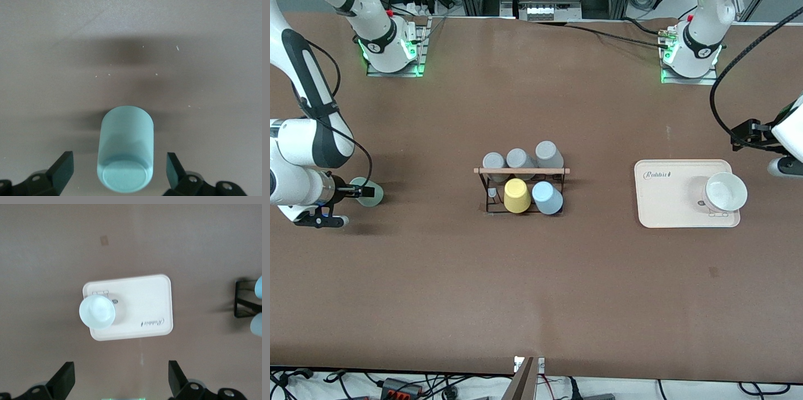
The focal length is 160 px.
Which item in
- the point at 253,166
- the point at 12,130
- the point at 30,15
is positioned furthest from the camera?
the point at 253,166

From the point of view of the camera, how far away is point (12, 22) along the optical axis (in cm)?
17.4

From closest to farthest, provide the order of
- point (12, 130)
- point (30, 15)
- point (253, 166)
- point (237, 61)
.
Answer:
point (30, 15)
point (237, 61)
point (12, 130)
point (253, 166)

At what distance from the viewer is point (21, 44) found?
7.22 inches

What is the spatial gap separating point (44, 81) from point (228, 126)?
266mm

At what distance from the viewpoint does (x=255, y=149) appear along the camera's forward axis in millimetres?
250

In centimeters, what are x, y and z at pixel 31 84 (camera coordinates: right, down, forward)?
(-13.0, -1.9, 20.3)

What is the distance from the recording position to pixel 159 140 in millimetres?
242

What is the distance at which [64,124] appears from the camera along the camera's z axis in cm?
22.9

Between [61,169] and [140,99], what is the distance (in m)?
0.12

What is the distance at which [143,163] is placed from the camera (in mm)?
150

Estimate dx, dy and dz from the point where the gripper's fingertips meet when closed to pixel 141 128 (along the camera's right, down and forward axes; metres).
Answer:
(0.022, -0.024, 0.026)

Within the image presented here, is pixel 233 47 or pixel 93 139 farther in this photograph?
pixel 93 139

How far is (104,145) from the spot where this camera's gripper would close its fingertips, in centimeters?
2.2

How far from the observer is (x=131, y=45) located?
0.18 meters

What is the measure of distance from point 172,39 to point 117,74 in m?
0.08

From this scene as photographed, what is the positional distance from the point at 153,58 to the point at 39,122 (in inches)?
7.26

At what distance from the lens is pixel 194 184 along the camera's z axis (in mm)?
99

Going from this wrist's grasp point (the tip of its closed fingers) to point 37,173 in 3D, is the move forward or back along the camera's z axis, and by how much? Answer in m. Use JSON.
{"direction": "back", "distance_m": 0.054}

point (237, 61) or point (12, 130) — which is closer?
point (237, 61)

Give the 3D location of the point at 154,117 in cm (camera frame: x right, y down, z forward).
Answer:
(3.3, 2.7, 22.6)

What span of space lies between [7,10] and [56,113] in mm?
129

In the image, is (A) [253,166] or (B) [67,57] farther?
(A) [253,166]

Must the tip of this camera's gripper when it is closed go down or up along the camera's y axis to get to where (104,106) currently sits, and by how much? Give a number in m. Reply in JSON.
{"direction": "up", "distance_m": 0.049}

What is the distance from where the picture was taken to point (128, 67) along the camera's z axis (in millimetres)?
196

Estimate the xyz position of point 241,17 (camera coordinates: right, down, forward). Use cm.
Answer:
(12.1, -9.0, 17.3)

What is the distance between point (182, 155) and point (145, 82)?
5.53 inches
